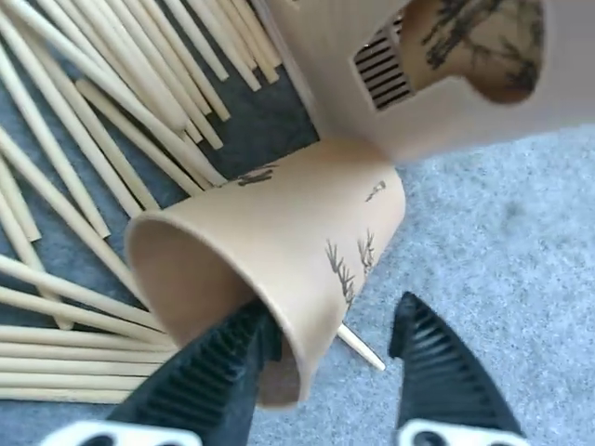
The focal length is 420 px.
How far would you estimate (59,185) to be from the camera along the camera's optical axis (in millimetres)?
170

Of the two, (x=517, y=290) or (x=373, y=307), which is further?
(x=517, y=290)

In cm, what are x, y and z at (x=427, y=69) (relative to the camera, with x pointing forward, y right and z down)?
(12.1, 3.4, -4.5)

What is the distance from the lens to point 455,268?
22.4 cm

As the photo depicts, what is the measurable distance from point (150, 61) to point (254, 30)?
47 millimetres

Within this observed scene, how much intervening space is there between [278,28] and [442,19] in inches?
3.87

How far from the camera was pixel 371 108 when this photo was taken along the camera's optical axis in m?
0.152

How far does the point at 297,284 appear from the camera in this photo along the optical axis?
0.357 feet

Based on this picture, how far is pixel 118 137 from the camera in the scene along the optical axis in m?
0.177

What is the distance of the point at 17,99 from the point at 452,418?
18.4cm

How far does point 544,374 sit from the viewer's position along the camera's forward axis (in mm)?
243

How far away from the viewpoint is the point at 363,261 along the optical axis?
138mm

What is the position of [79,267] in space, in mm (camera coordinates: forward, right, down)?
(174, -95, 18)

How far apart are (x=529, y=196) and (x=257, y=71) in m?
0.165

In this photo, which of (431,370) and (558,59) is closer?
(558,59)

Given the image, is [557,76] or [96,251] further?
[96,251]

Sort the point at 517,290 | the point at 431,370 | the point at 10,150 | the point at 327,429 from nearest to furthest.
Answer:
1. the point at 431,370
2. the point at 10,150
3. the point at 327,429
4. the point at 517,290

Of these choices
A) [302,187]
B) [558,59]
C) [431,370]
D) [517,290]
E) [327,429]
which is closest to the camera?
[558,59]

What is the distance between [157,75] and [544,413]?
272mm

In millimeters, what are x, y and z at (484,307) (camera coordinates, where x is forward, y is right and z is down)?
(230, 96, 46)

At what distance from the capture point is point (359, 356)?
0.209 meters

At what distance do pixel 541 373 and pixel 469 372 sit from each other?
0.182m

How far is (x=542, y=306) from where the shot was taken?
0.242 metres
